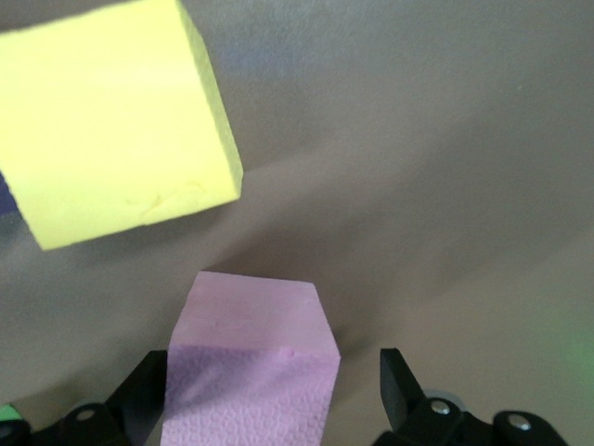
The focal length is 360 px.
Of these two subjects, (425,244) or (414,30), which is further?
(425,244)

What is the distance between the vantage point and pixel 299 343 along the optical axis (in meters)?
0.13

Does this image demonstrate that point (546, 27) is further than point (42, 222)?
Yes

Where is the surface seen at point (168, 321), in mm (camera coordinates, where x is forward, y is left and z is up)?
(180, 66, -48)

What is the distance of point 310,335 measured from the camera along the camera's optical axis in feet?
0.45

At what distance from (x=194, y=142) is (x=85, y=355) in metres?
0.14

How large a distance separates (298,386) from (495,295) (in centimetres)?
13.5

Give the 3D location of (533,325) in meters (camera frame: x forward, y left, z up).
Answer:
(0.213, -0.140, -0.060)

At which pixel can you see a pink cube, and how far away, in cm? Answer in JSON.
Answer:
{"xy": [251, 372], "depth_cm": 12.7}

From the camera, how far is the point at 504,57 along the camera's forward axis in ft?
0.55

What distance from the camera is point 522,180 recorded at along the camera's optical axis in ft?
0.61

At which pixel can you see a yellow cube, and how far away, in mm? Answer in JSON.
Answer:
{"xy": [116, 121], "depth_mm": 101}

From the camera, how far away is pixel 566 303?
0.21 meters

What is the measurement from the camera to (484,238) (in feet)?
0.63

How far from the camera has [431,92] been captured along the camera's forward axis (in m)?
0.17

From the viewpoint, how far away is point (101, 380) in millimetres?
185

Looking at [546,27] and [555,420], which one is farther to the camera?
[555,420]

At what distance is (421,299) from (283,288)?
0.08m

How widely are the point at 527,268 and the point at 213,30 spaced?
0.20 meters
